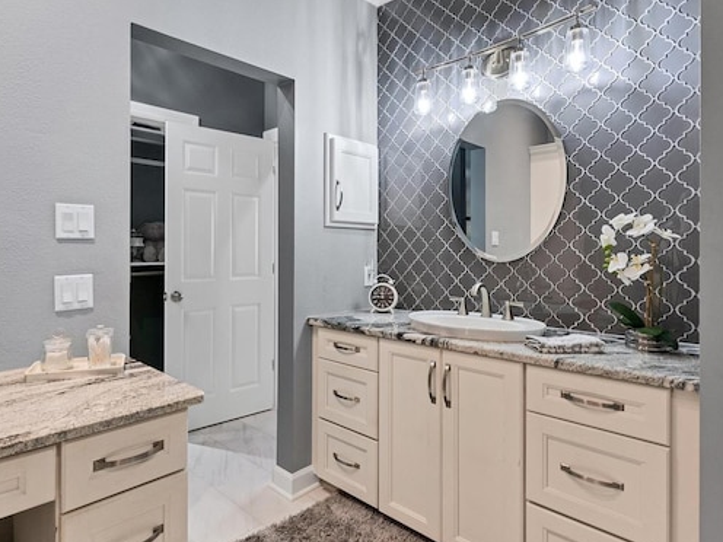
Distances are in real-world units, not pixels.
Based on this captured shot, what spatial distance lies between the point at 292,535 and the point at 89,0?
224cm

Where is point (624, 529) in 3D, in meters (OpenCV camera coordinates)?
(0.79, 0.78, 1.50)

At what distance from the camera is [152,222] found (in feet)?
10.8

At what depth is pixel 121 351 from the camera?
162 centimetres

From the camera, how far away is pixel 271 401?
354 cm

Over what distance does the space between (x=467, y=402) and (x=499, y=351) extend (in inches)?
10.2

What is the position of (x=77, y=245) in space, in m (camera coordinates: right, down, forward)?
(-0.98, -0.09, 1.50)

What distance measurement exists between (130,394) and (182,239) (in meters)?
1.80

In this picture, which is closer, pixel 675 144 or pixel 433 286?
pixel 675 144

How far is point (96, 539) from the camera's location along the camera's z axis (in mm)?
1088

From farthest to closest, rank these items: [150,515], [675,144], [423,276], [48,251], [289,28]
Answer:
[423,276], [289,28], [675,144], [48,251], [150,515]

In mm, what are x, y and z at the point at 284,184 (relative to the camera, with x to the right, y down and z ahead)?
(-398, -448, 2327)

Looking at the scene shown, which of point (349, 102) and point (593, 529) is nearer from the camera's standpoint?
point (593, 529)

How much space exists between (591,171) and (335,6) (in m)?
1.60

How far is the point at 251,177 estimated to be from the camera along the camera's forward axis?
3.27 metres

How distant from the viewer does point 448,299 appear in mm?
2545

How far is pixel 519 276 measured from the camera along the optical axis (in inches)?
89.9

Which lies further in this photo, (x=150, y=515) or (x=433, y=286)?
(x=433, y=286)

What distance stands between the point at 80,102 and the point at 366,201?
157 cm

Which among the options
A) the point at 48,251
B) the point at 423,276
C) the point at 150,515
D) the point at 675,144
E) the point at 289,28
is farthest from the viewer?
the point at 423,276

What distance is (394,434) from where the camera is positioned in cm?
207

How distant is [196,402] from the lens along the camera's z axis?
1262mm

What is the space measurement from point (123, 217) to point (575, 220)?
6.18 feet
